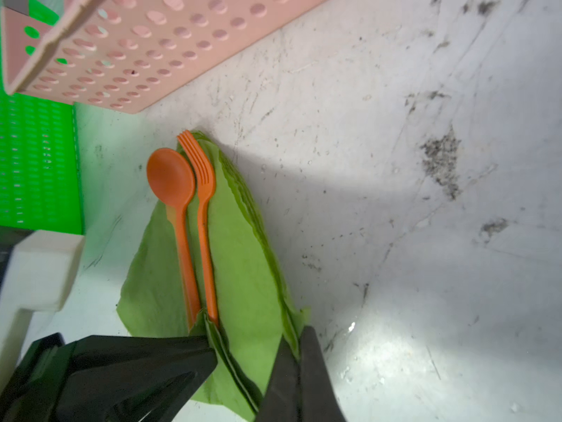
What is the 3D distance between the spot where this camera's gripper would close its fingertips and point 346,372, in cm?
5.9

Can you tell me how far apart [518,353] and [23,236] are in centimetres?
22.1

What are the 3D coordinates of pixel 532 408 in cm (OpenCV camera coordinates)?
(10.0, 7.3, 8.9)

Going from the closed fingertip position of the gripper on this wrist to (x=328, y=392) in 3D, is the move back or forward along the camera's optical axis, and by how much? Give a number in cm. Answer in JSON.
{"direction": "back", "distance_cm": 3.3}

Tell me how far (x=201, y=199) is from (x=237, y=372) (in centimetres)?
11.4

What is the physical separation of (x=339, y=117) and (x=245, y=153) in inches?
2.76

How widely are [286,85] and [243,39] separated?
0.04m

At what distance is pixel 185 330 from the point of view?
208mm

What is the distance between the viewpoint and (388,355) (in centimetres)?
11.8

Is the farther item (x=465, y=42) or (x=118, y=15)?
(x=118, y=15)

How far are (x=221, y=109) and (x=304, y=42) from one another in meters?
0.07

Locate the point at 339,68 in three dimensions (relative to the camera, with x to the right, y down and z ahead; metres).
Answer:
(0.033, -0.075, 0.128)

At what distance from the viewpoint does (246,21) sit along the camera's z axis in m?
0.14

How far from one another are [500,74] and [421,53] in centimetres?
3.3

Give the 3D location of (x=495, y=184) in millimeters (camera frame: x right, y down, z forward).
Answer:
(90, -10, 92)

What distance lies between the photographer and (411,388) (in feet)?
0.37

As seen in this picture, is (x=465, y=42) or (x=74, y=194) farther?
(x=74, y=194)

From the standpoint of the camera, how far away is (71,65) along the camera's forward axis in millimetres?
159

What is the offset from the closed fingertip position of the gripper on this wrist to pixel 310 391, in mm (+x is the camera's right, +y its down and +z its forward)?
(2, -3, -32)

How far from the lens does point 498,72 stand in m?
0.09

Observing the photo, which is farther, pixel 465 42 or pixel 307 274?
pixel 307 274

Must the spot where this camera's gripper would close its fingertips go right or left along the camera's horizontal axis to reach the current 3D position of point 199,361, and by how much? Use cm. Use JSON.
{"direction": "left", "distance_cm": 6.0}

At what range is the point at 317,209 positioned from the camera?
0.14 meters

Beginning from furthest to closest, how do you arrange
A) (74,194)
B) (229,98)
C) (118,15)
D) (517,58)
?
1. (74,194)
2. (229,98)
3. (118,15)
4. (517,58)

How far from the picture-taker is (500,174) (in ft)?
0.30

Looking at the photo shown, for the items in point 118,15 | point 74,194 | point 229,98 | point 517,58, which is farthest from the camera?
point 74,194

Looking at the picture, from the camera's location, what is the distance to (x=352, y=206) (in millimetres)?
127
